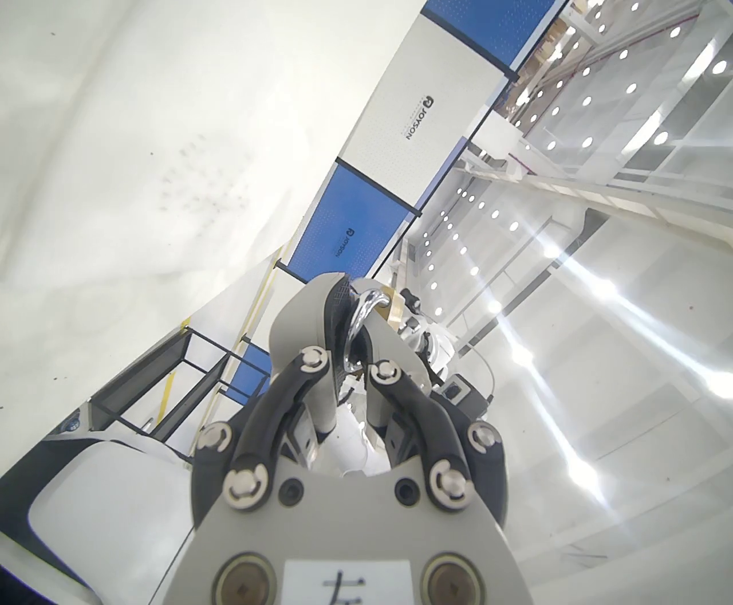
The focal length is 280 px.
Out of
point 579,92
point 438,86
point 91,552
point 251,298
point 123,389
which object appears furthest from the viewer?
point 579,92

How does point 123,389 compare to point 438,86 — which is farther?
point 438,86

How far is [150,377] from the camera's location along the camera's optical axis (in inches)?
77.50

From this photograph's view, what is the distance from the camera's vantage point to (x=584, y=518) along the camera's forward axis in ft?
18.45

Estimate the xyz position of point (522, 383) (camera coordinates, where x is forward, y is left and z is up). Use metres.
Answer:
(7.821, -4.840, -2.337)

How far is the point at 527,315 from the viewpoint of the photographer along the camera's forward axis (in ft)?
27.50

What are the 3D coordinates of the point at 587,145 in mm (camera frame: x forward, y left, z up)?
(7335, -6593, 4501)

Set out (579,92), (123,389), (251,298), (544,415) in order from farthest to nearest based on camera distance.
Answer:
(579,92) → (544,415) → (251,298) → (123,389)

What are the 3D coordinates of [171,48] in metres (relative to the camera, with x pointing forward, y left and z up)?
(0.124, 0.091, 0.125)

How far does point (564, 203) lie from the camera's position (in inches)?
327.80

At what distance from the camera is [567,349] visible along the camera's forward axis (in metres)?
7.24

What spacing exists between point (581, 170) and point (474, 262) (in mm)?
4042

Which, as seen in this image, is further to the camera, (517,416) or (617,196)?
(517,416)

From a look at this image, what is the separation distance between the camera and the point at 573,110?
8012 millimetres

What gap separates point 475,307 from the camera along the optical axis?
31.144 ft

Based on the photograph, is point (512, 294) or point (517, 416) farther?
point (512, 294)

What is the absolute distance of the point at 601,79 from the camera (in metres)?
7.18

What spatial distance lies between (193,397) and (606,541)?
8358 mm

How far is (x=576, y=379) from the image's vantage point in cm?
683.8

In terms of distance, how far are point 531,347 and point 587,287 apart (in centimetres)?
223.1

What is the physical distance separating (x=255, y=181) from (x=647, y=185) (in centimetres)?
885.6

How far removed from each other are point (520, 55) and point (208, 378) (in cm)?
362.0

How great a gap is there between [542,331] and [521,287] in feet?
5.03
